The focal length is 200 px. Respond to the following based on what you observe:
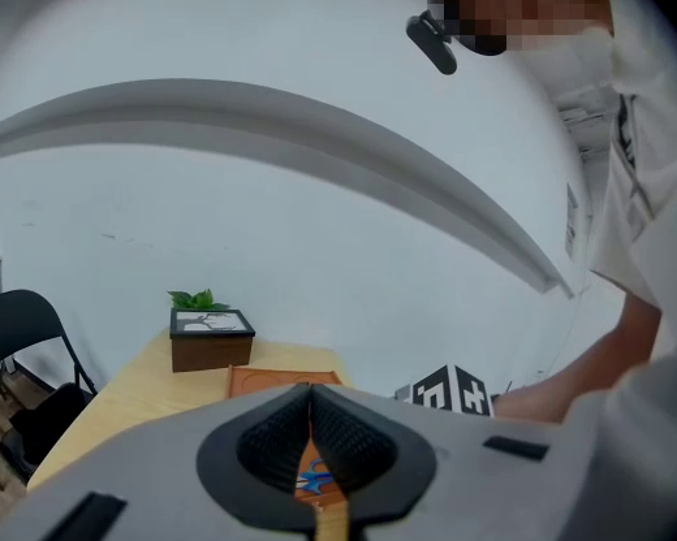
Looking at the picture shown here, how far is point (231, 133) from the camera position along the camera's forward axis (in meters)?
0.534

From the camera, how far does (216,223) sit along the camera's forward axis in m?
0.559

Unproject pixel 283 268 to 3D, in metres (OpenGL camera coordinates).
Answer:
(-0.185, 0.008, -0.641)

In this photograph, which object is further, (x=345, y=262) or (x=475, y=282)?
(x=475, y=282)

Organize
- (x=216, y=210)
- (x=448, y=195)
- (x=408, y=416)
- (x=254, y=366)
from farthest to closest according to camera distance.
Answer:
(x=448, y=195) → (x=216, y=210) → (x=254, y=366) → (x=408, y=416)

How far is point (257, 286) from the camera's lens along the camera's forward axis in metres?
0.622

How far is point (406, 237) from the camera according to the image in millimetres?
766

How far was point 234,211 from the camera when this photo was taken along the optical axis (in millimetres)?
573

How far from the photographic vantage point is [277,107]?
500 mm

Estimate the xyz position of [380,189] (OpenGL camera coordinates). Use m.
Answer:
(0.160, 0.302, -0.710)

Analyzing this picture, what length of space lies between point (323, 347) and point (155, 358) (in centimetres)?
56.3

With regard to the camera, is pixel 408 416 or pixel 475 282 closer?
pixel 408 416

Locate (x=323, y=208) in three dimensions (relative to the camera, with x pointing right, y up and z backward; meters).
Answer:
(-0.048, 0.212, -0.658)

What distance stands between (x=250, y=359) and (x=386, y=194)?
73.1 centimetres

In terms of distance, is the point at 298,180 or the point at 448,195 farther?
the point at 448,195

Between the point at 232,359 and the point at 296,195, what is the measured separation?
540 mm

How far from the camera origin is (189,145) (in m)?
0.496

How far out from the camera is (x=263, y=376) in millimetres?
359

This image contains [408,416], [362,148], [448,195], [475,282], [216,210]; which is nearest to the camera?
[408,416]

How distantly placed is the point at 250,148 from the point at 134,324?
775 millimetres

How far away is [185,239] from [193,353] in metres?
0.383

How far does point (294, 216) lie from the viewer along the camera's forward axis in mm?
633

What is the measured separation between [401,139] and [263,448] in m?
0.737
